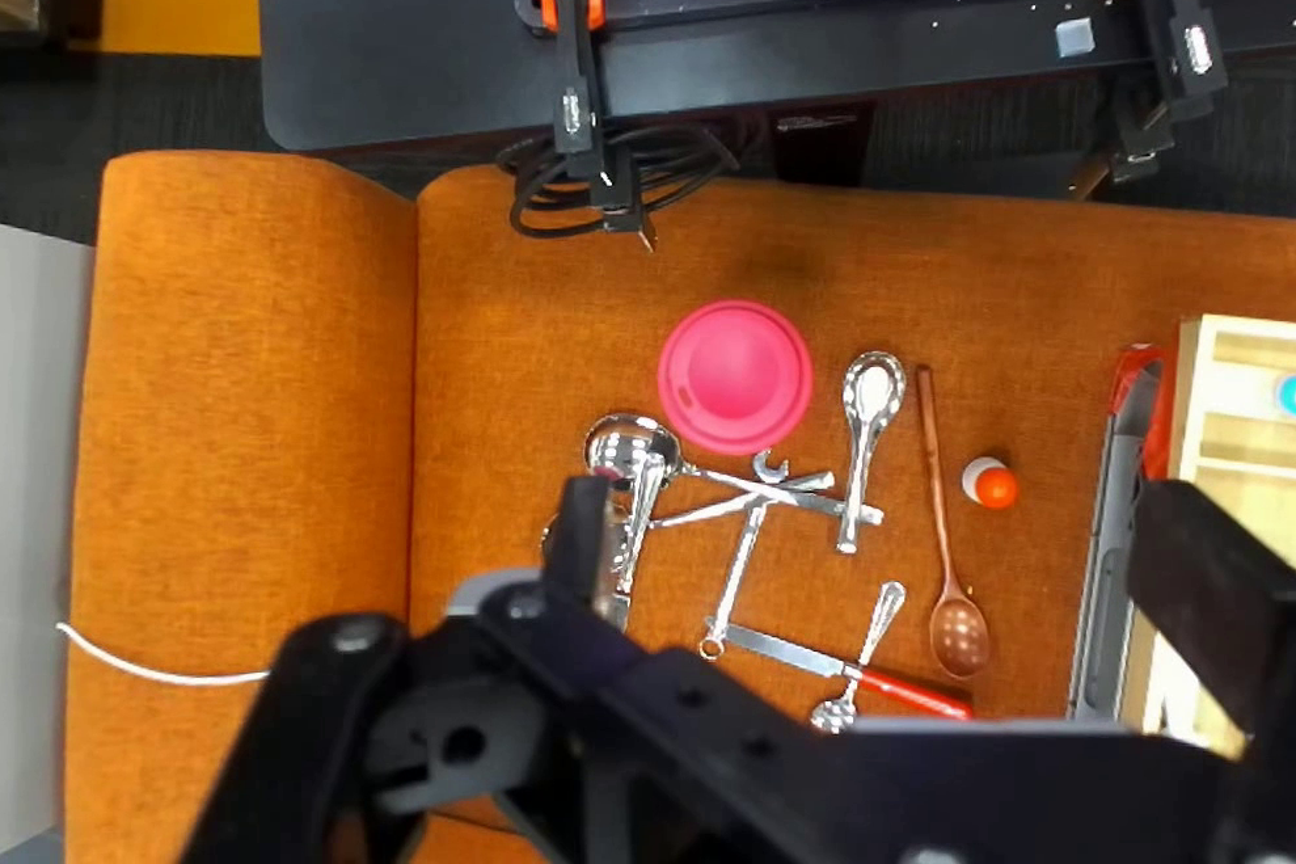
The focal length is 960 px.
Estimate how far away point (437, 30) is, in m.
0.485
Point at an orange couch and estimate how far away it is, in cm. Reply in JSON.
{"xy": [364, 357], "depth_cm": 75.8}
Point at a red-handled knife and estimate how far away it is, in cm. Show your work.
Pixel: (807, 658)
Opposite edges: (726, 631), (972, 715)
Size in the image = √((972 − 726)² + (715 − 631)²) = 260 px
Physical size ≈ 19.3 cm
Depth = focal length × physical size ÷ size in the image = 960 × 19.3 ÷ 260 = 71.3 cm
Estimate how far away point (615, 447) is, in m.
0.739
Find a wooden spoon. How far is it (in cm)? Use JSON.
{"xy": [958, 632], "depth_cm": 71.9}
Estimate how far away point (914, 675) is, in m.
0.739
